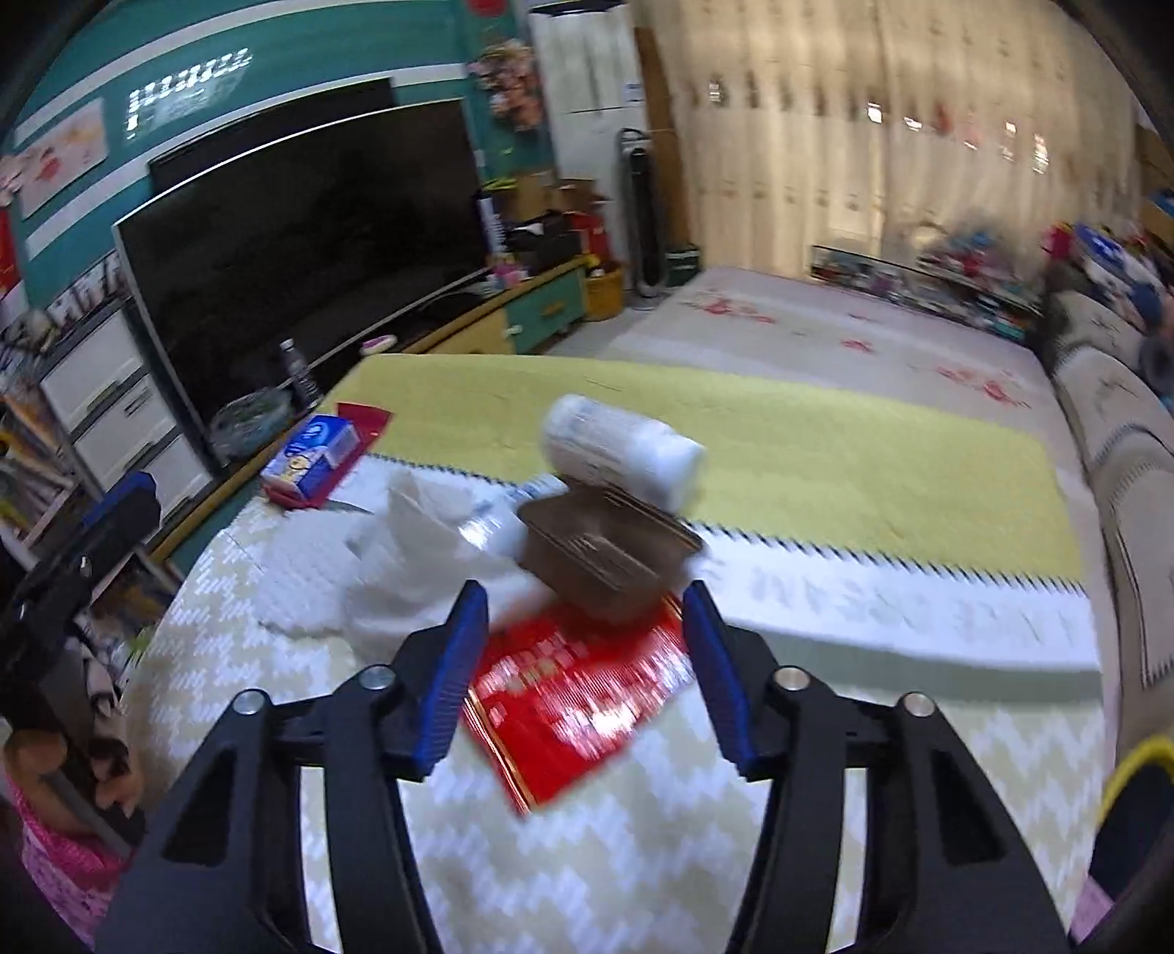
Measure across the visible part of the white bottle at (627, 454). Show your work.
Actual size: about 9.6 cm
Edge pixels: (542, 425), (696, 478)
Apparent size = sqrt((696 - 542)^2 + (478 - 425)^2) = 163 px
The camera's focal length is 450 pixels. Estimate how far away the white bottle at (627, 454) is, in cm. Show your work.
Distance = focal length * actual size / apparent size = 450 * 9.6 / 163 = 26.5 cm
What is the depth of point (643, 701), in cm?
17.2
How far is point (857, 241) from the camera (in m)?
1.939
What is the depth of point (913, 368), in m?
1.242
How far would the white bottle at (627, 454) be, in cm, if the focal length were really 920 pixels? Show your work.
Distance = focal length * actual size / apparent size = 920 * 9.6 / 163 = 54.2 cm
